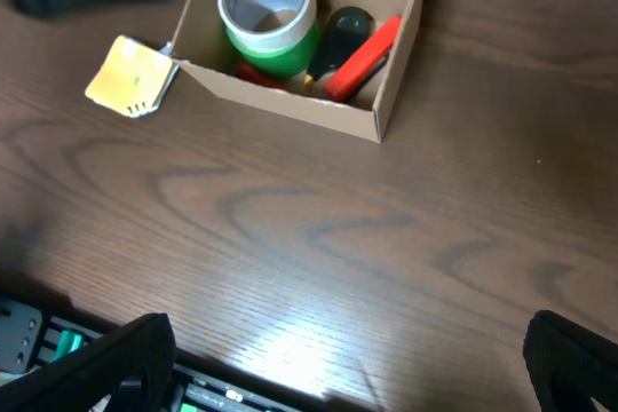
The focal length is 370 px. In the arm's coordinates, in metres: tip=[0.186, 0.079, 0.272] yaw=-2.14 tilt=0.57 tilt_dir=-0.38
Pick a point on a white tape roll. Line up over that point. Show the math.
White tape roll: pixel (267, 41)
Spot straight below the gripper: (381, 275)
Offset right in the picture: about -0.095 m
Offset up in the picture: about 0.202 m
Picture right, in the arm's axes = (cos(yaw), sin(yaw)) = (cos(-2.14), sin(-2.14)) = (-0.539, -0.842)
Picture up, in the arm's axes = (-sin(yaw), cos(yaw)) = (0.842, -0.539)
Move = offset right * picture right + offset up * picture up = -0.095 * (-0.539, -0.842) + 0.202 * (0.842, -0.539) = (0.221, -0.029) m
New position = tip + move = (0.186, 0.079) + (0.221, -0.029) = (0.407, 0.050) m
Length of the move = sqrt(0.221^2 + (-0.029)^2) = 0.223 m
Lined up before moving (within 0.02 m)? 0.223 >= 0.02, so no
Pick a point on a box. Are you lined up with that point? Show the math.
Box: pixel (206, 56)
Spot straight below the gripper: (381, 275)
Offset right in the picture: about -0.168 m
Offset up in the picture: about 0.211 m
Picture right, in the arm's axes = (cos(yaw), sin(yaw)) = (cos(-2.14), sin(-2.14)) = (-0.539, -0.842)
Picture up, in the arm's axes = (-sin(yaw), cos(yaw)) = (0.842, -0.539)
Move = offset right * picture right + offset up * picture up = -0.168 * (-0.539, -0.842) + 0.211 * (0.842, -0.539) = (0.268, 0.028) m
New position = tip + move = (0.186, 0.079) + (0.268, 0.028) = (0.454, 0.107) m
Length of the move = sqrt(0.268^2 + 0.028^2) = 0.269 m
Lined up (within 0.02 m)? 0.269 >= 0.02, so no
